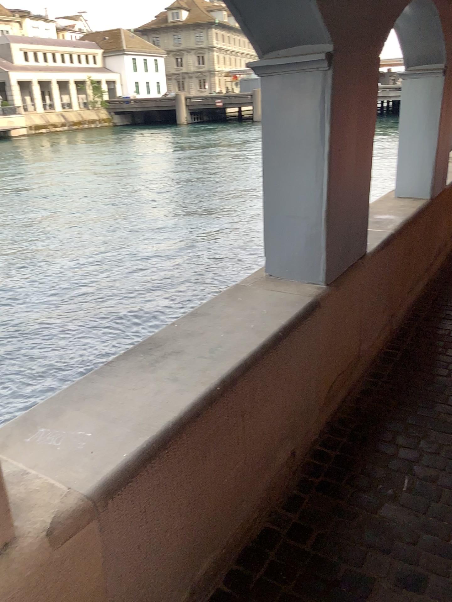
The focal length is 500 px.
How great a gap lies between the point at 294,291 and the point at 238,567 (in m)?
1.08

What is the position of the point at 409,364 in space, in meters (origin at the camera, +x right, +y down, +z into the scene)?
(1.08, 0.41, 2.93)

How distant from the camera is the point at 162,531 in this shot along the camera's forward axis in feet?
4.37

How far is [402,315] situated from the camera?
319 cm

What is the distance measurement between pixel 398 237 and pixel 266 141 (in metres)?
1.08

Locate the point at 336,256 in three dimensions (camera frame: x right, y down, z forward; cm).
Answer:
(51, -17, 227)

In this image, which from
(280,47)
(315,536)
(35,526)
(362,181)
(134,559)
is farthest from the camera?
(362,181)

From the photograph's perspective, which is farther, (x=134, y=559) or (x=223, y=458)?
(x=223, y=458)

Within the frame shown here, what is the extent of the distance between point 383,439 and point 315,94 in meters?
1.55

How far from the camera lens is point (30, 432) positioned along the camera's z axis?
1.32 meters

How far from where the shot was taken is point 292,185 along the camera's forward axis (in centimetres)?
222

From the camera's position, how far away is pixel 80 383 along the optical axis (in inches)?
63.3

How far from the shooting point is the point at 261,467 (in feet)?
5.89

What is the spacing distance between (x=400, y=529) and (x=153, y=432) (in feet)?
3.58

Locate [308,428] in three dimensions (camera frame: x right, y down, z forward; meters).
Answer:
(0.36, 0.57, 2.15)

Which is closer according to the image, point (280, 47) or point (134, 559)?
point (134, 559)

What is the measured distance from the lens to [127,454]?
1229mm

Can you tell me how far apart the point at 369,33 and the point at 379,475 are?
1813mm

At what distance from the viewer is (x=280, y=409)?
1844 mm

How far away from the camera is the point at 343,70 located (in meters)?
1.99

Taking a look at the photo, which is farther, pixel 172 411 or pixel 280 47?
pixel 280 47

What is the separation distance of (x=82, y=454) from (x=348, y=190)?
1.58 m

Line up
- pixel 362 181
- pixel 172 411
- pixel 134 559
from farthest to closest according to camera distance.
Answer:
pixel 362 181 > pixel 172 411 > pixel 134 559
